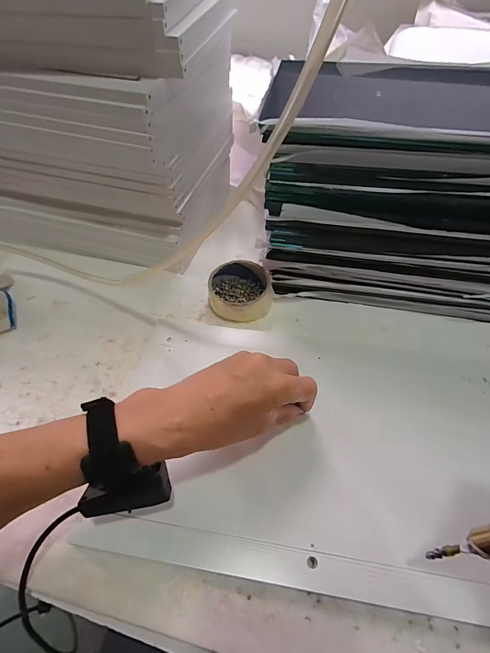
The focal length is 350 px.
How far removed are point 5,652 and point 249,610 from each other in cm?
105.2

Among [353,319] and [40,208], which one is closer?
[353,319]

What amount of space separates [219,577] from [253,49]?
1191 millimetres

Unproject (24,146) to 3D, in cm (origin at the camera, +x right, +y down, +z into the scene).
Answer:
(-40.8, -33.4, 64.8)

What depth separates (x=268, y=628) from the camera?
27.8cm

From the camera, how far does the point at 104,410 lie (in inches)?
10.93

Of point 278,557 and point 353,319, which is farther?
point 353,319

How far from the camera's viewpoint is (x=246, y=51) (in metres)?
0.98

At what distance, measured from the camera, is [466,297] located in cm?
43.7

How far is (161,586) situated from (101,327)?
30.4 centimetres

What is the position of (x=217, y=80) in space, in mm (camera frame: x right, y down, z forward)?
(-39, -351, 499)

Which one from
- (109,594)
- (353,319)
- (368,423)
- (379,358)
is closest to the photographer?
(109,594)

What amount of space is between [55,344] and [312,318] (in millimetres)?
340

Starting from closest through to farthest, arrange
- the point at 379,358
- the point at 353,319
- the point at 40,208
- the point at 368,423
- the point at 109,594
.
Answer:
1. the point at 109,594
2. the point at 368,423
3. the point at 379,358
4. the point at 353,319
5. the point at 40,208

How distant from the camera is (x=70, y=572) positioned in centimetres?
30.8

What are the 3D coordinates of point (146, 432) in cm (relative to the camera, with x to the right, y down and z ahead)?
(-7.4, 8.0, 26.4)

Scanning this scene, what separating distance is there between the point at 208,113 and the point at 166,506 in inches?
19.87

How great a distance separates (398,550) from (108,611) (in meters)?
0.25

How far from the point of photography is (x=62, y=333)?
1.517 ft

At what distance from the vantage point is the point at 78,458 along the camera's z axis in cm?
24.9

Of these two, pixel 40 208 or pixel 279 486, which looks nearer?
pixel 279 486

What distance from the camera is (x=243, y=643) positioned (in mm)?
273

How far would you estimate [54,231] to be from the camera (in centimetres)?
77.4
